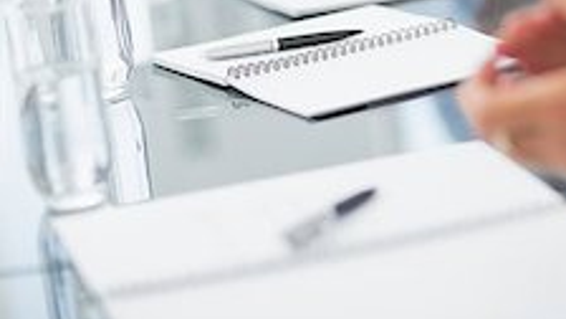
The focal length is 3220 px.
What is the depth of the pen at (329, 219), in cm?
240.2
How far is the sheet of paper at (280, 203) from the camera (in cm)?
244.6
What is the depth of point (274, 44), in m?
2.957
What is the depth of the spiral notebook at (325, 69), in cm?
289.9
